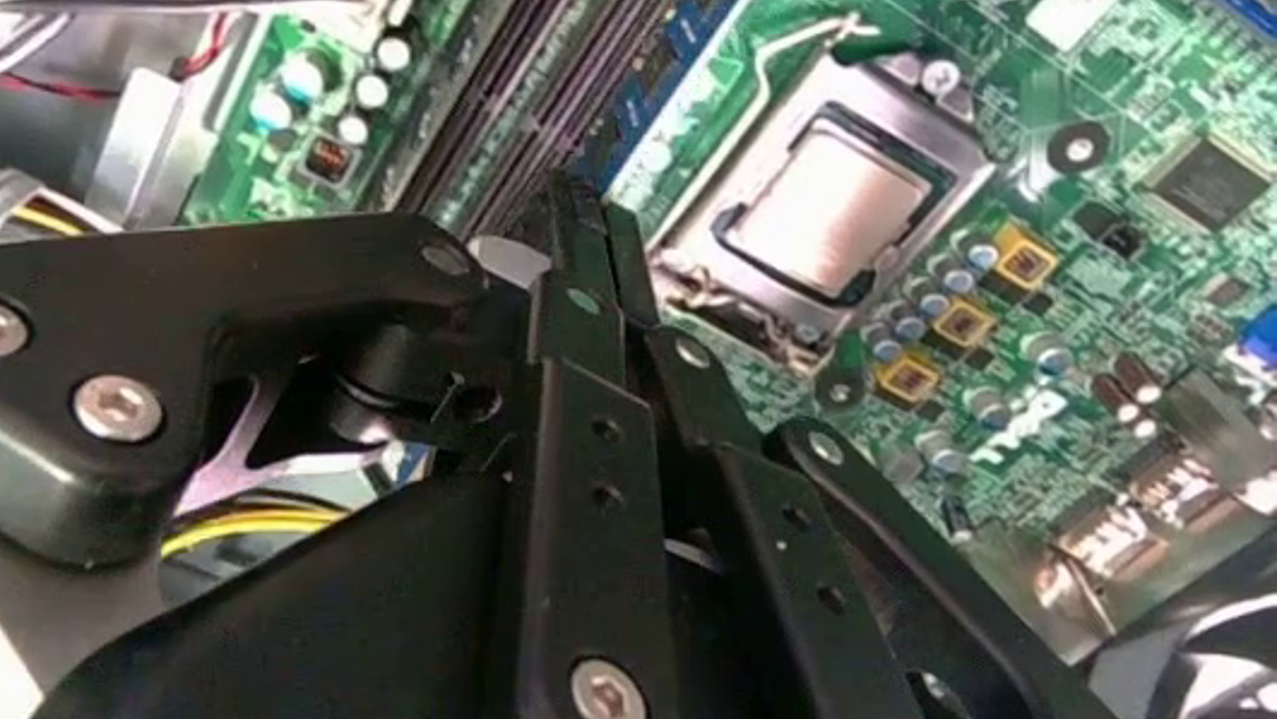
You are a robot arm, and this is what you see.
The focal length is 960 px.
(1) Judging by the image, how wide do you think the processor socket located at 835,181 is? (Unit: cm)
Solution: Around 6.5cm.
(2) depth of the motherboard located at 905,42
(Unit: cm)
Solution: Around 18.5cm.
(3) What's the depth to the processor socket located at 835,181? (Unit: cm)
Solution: Around 19.6cm.
